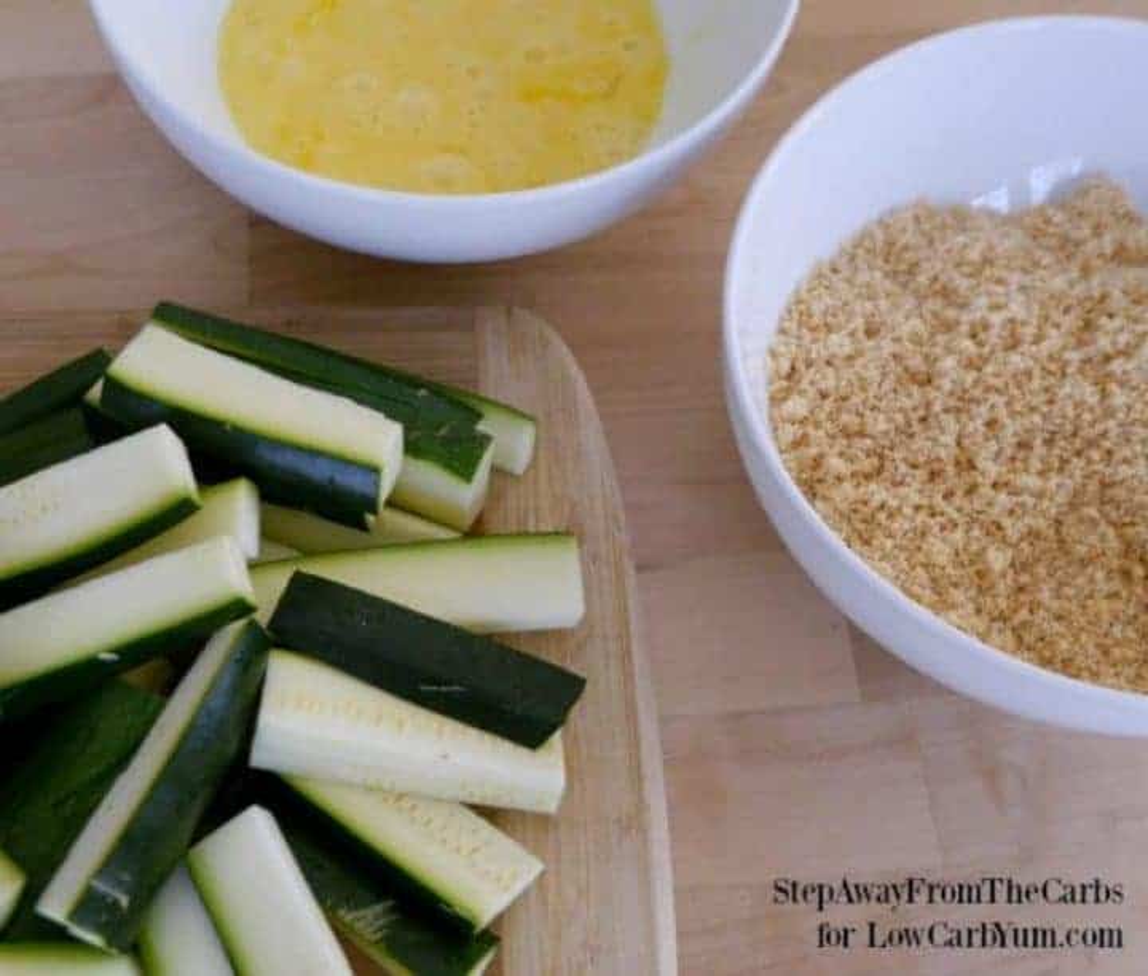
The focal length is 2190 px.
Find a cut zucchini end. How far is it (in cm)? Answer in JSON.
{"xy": [444, 491], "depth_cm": 49.3}
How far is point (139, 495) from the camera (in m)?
0.465
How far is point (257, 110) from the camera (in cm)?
53.5
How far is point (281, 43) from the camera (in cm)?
55.0
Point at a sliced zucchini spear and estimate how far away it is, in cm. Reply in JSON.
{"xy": [365, 381], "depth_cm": 49.9}
